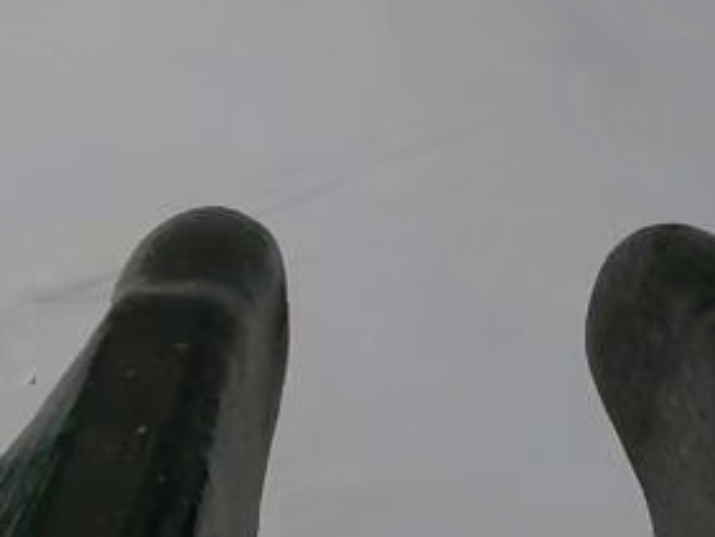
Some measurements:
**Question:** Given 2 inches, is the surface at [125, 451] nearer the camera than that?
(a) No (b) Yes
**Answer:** (a) No

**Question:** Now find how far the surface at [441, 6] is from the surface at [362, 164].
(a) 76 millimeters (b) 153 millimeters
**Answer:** (b) 153 millimeters

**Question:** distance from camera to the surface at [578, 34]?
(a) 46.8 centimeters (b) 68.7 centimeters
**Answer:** (a) 46.8 centimeters

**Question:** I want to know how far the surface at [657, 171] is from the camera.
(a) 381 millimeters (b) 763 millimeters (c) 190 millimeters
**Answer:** (a) 381 millimeters

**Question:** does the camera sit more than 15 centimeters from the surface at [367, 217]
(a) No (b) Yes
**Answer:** (b) Yes

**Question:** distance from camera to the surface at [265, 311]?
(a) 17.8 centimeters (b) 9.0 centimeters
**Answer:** (b) 9.0 centimeters

